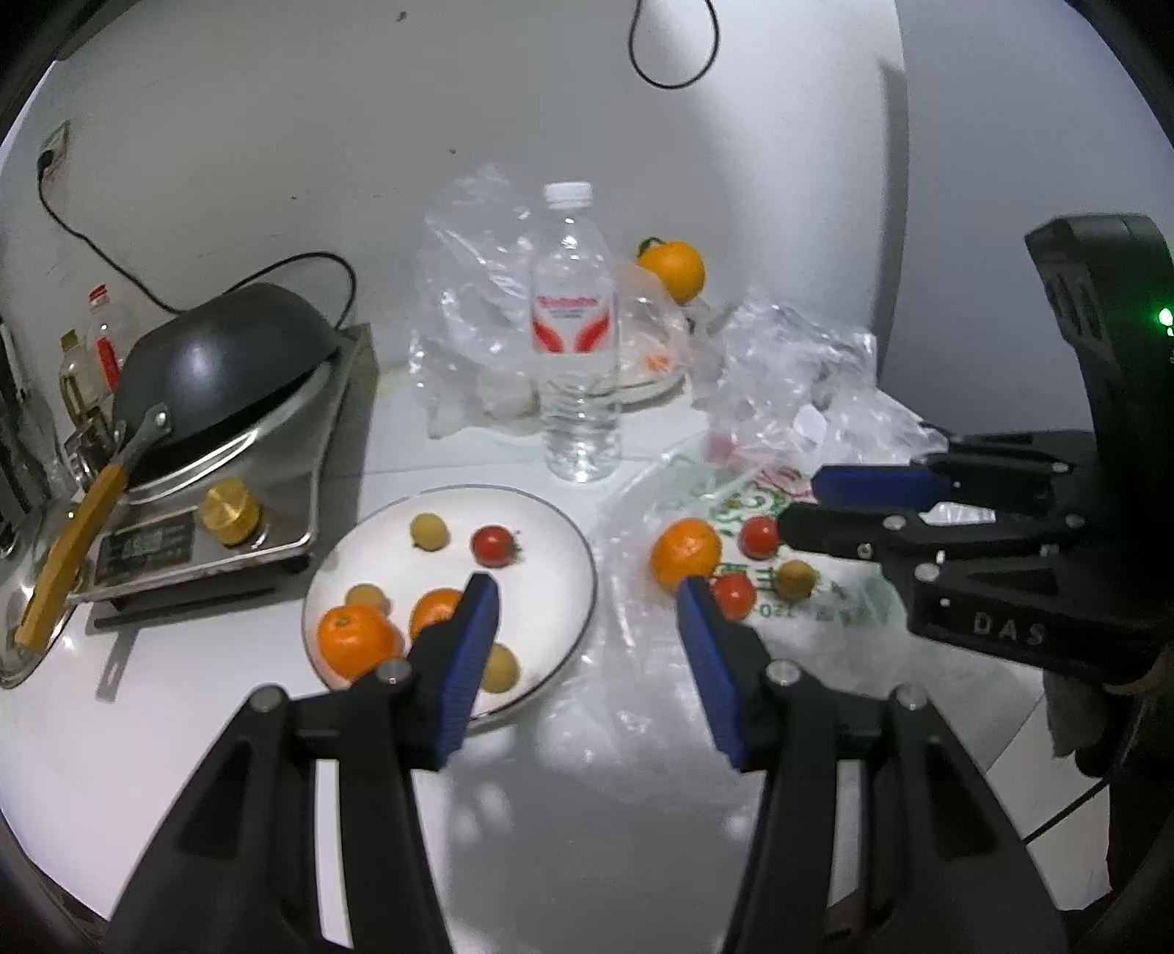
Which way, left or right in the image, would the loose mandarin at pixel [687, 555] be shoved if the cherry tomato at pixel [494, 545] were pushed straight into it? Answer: Right.
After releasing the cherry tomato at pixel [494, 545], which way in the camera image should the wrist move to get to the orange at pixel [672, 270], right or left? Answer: Right.
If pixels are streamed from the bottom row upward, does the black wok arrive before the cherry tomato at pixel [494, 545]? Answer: No.
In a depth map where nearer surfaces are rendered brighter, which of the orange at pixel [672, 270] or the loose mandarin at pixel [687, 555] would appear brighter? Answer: The loose mandarin.
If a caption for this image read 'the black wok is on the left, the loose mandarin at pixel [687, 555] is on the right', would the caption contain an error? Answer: No.
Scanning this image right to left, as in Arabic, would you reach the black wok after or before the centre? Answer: After.
